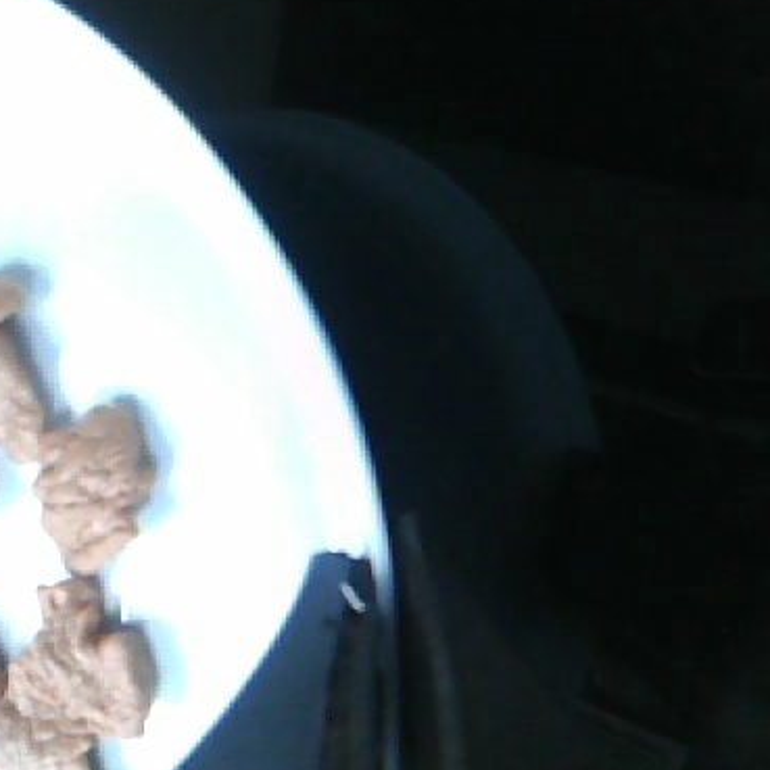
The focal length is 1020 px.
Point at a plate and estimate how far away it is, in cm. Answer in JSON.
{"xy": [76, 182], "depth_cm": 14.8}
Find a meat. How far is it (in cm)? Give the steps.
Location: (94, 483)
Edge pixels: (75, 427), (117, 552)
Span in pixels = √((117 − 75)² + (552 − 427)²) = 132 px
True span ≈ 2.0 cm
Depth = focal length × true span ÷ span in pixels = 1020 × 2.0 ÷ 132 = 15.5 cm
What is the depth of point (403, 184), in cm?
16.8
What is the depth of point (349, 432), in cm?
11.8
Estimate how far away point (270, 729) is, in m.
0.075
